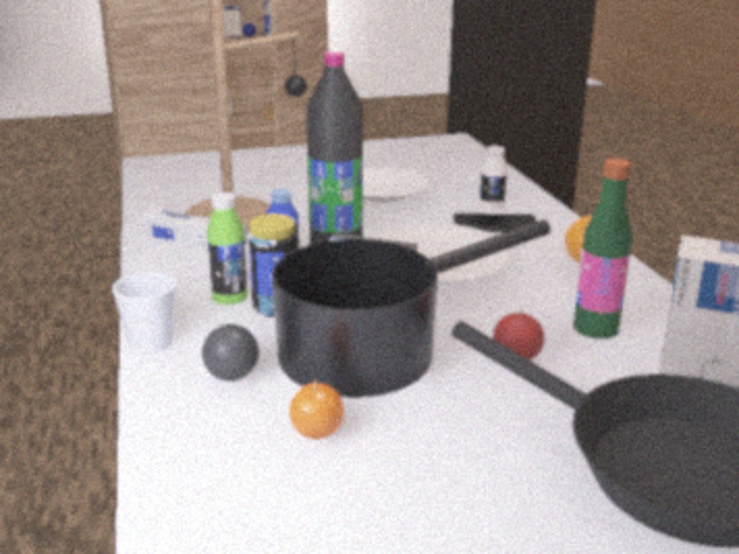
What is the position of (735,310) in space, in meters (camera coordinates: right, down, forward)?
(0.402, 0.036, 0.910)

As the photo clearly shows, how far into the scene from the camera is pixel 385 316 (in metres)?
0.911

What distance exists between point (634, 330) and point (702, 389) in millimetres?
197

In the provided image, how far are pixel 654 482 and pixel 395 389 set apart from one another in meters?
0.297

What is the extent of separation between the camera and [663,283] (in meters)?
1.230

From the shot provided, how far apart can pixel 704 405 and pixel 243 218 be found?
80.6 centimetres

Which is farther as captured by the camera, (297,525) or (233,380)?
(233,380)

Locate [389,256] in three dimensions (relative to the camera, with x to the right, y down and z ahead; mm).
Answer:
(25, -27, 1076)

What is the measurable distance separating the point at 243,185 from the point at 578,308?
0.770 metres

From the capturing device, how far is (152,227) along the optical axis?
1.363m

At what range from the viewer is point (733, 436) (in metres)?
0.887

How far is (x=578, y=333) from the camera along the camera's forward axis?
3.586 ft

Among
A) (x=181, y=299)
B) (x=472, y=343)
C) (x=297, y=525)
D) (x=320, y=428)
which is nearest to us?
(x=297, y=525)

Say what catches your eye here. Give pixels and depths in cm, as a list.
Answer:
- bottle (227, 252): 112.2 cm
- ball (229, 353): 94.3 cm
- pot (366, 337): 91.7 cm
- cup (150, 312): 100.1 cm

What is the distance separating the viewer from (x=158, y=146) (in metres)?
2.255

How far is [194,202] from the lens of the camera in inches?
59.98

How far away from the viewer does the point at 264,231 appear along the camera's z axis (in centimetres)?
106.6

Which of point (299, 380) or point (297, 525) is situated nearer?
point (297, 525)
